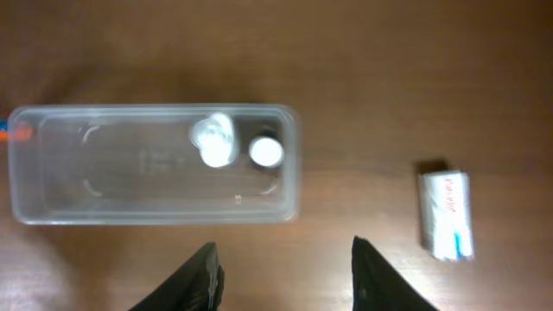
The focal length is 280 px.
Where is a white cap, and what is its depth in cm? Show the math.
Pixel: (265, 147)
Opposite edges: (249, 152), (283, 152)
Size in the image = 283 - 249 = 34 px
Physical size ≈ 3.7 cm
Depth = focal length · physical size / size in the image = 280 · 3.7 / 34 = 30.5 cm
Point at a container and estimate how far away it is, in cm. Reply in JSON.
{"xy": [108, 168], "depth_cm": 41.1}
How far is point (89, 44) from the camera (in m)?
0.40
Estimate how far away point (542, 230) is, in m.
0.43
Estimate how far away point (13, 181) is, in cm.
31.3
